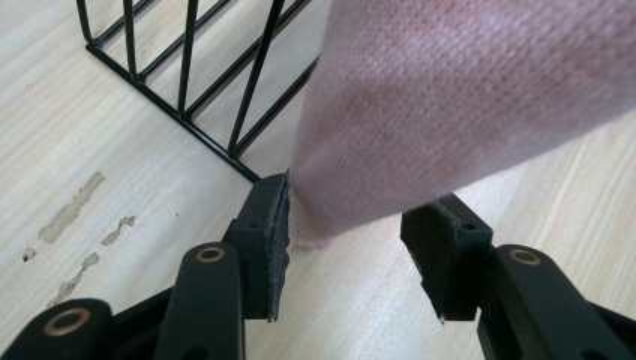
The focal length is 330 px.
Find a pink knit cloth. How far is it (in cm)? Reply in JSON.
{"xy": [450, 105], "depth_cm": 5.3}
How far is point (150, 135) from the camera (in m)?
0.168
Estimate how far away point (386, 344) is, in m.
0.162
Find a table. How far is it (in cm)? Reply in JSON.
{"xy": [90, 150], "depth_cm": 16.3}
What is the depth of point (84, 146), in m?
0.163
